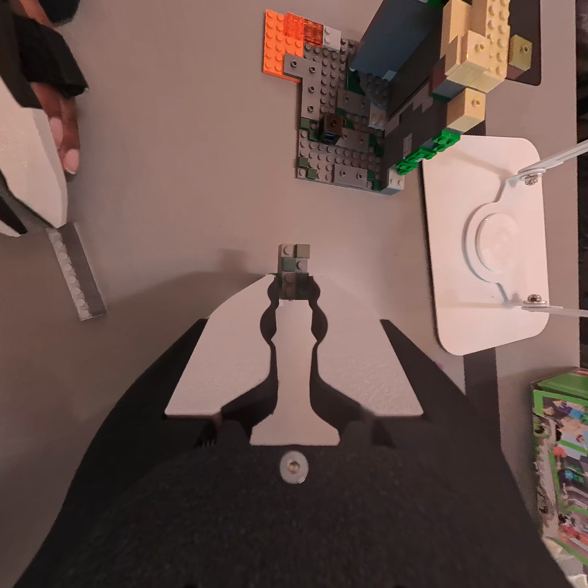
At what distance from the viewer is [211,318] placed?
9.5 cm

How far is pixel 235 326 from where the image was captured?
0.298ft

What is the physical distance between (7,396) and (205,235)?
0.166m

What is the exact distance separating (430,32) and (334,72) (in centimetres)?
7.3

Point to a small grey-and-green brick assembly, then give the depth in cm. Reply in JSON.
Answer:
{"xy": [294, 257], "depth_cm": 14.2}

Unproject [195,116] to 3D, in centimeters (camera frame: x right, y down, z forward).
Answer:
(-7.5, -13.6, 18.9)

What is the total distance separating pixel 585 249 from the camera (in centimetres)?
143.1

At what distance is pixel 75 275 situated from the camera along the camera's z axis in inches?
6.67

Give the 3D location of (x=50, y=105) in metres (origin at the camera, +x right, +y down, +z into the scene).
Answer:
(-0.125, -0.097, 0.127)

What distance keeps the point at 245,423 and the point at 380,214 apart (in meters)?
0.222

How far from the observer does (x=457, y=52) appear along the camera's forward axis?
0.444 ft

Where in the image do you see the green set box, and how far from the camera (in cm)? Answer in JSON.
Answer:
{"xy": [560, 461], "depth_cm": 27.5}

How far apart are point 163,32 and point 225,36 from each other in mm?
45

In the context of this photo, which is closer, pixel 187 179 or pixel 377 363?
pixel 377 363

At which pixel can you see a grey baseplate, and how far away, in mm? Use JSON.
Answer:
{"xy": [337, 152], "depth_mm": 216}

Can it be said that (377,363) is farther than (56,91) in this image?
No

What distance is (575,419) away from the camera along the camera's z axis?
0.849 ft

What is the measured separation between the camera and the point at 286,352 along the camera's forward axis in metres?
0.213

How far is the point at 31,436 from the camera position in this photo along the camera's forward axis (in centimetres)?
16.5

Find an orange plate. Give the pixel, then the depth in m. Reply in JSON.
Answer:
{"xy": [277, 41], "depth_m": 0.201}

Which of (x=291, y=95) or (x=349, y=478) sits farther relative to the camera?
(x=291, y=95)
